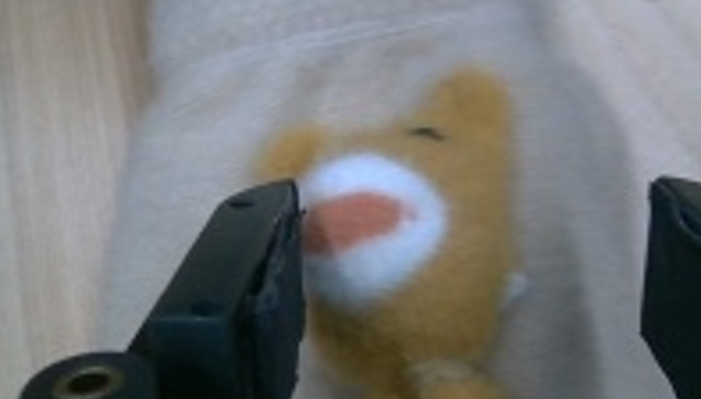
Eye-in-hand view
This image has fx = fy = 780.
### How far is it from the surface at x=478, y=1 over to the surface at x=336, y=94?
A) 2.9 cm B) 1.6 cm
A

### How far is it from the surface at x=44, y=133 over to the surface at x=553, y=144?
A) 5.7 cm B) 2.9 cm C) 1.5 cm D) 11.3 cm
D

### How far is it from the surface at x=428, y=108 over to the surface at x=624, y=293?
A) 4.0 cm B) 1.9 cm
A

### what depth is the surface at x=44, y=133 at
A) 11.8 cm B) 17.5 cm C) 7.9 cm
B

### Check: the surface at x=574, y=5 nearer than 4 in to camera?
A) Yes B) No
B

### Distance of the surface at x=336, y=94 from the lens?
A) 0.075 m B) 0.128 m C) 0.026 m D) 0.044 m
B

